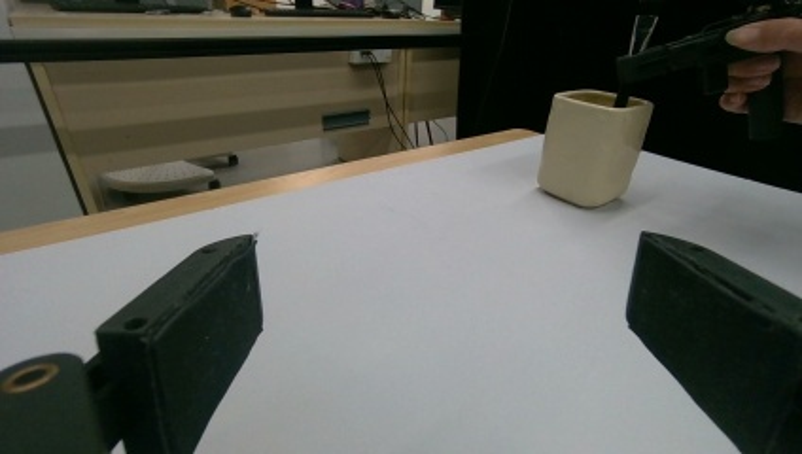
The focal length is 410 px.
**Question:** Judging by the image, how wide do you think the cup is? (in cm) Tell me briefly.
**Answer:** The true width of the cup is 9.5 centimetres.

**Question:** I'd like the distance from the camera to the cup. (in cm) Tell me briefly.
**Answer:** The depth of the cup is 39.9 centimetres.

